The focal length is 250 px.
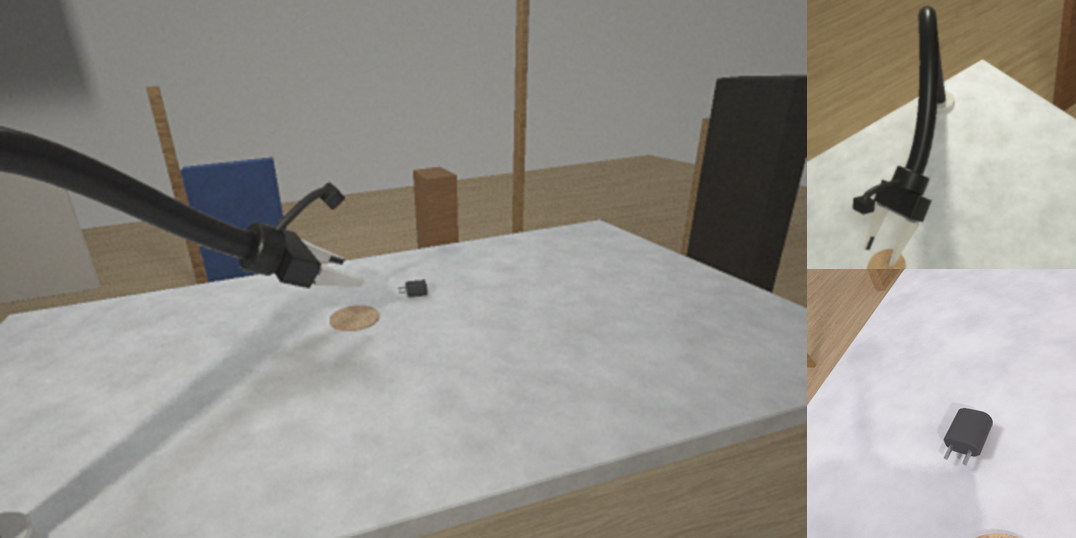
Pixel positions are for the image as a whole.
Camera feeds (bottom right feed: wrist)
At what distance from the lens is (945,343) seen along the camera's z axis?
1.223 ft

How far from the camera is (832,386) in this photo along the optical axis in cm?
36.6

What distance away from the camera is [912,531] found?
0.675 ft

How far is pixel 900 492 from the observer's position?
232 mm

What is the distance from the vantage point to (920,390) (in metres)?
0.320

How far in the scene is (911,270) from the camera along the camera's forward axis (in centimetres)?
57.2

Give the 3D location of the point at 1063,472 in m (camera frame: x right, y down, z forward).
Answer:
(0.104, 0.059, 0.212)

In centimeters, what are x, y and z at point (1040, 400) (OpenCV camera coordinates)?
(10.3, -0.3, 26.9)

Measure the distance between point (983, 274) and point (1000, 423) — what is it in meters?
0.337

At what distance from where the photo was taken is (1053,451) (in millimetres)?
226

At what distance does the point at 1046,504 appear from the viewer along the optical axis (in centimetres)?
19.7

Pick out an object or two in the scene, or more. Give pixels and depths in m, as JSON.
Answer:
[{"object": "charger", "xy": [967, 433], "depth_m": 0.229}]
